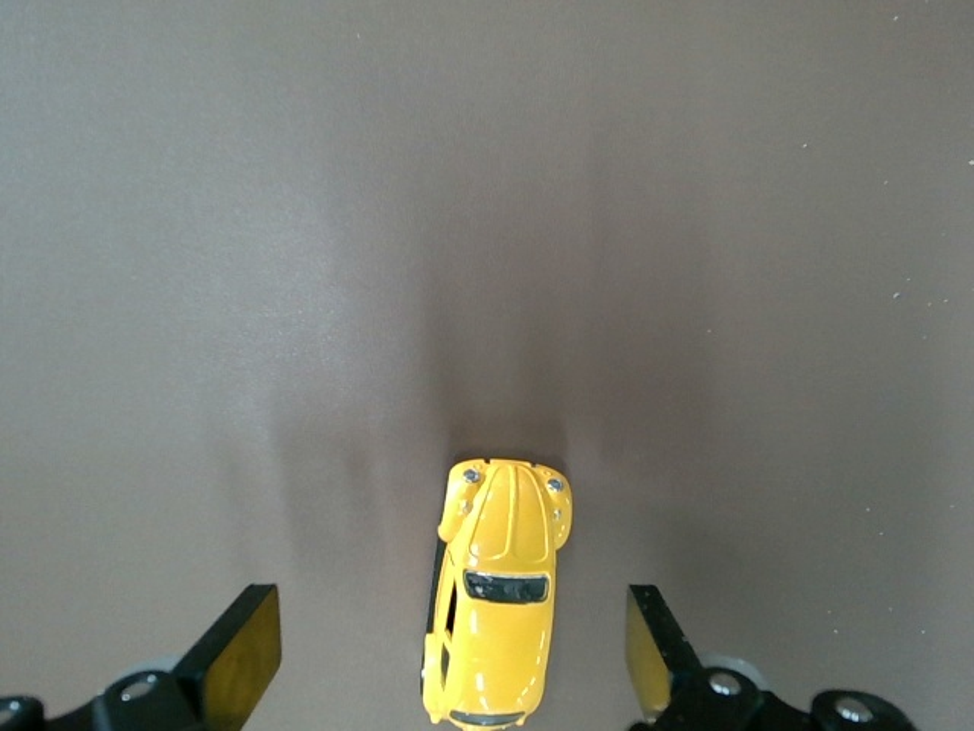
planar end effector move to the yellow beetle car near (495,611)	1.2 cm to the right, then 2.1 cm down
